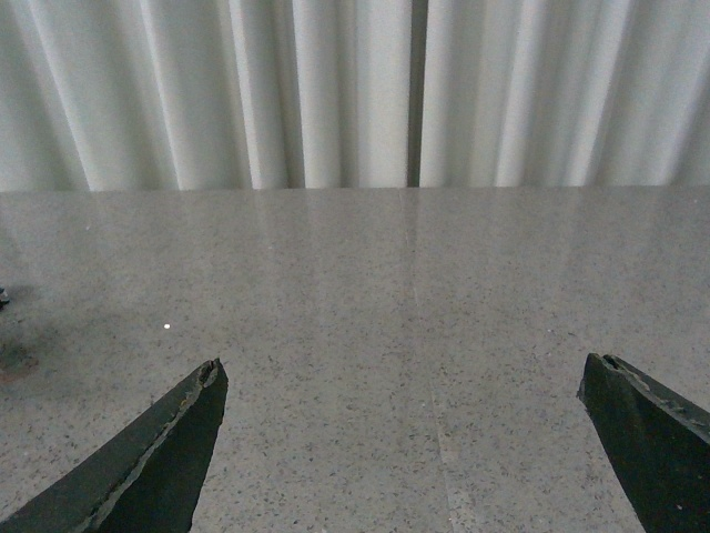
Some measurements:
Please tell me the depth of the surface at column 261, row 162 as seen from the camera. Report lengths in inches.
27.2 inches

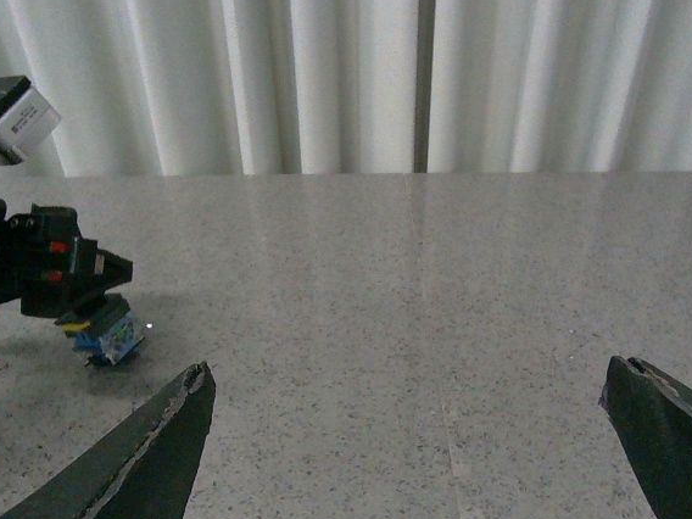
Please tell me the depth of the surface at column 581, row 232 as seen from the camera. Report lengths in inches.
20.4 inches

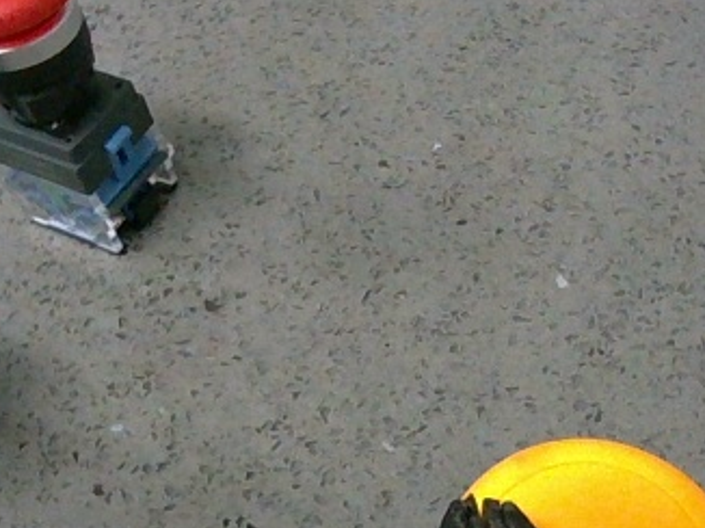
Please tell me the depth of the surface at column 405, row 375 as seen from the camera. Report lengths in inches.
8.4 inches

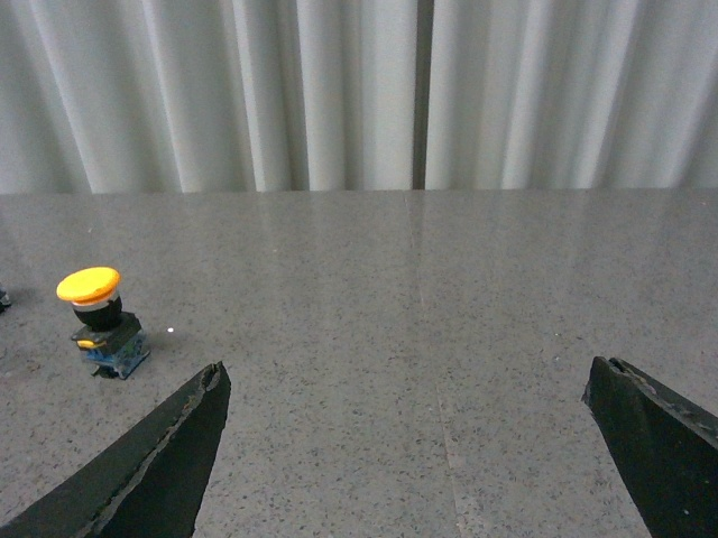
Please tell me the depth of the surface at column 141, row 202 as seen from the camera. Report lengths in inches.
26.1 inches

